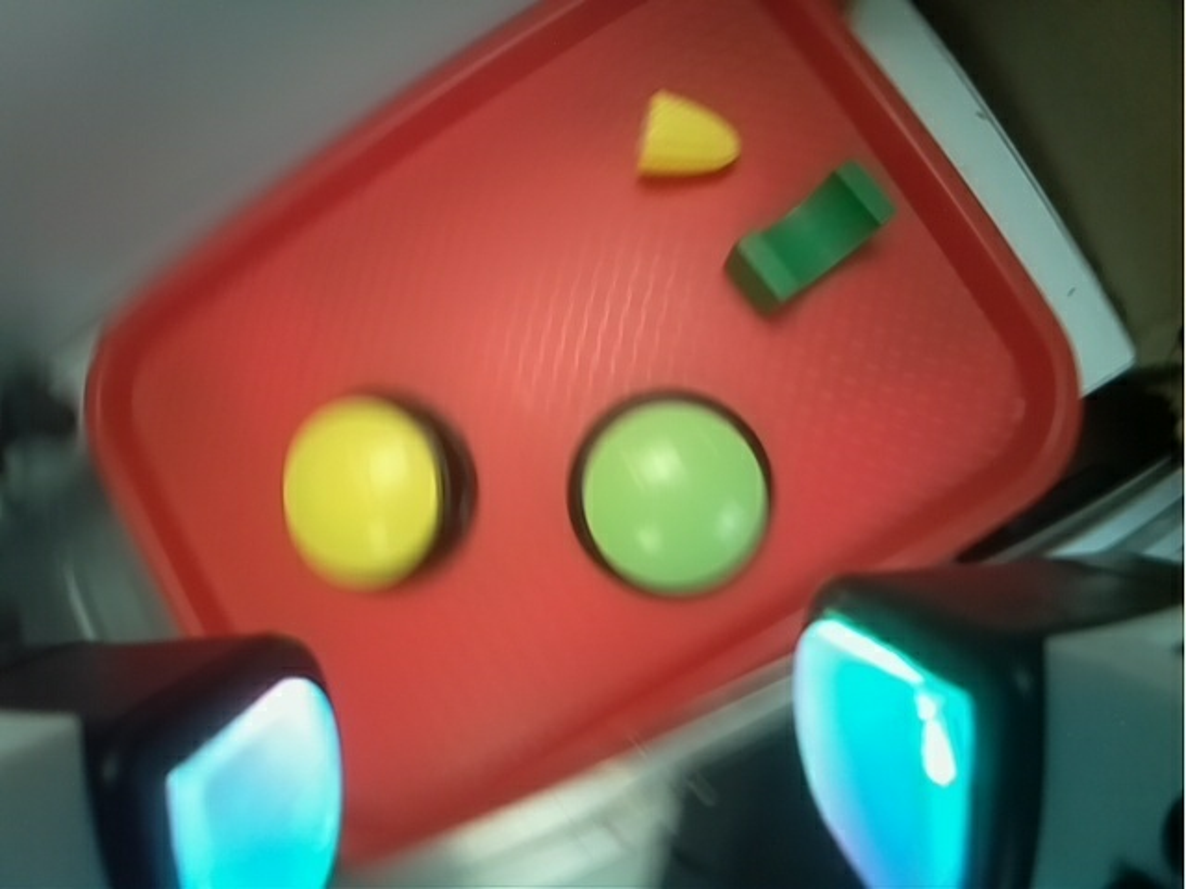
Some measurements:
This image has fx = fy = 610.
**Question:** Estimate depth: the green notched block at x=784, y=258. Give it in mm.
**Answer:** 257 mm

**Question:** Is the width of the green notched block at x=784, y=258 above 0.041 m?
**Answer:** no

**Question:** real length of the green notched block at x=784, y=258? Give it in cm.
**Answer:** 7 cm

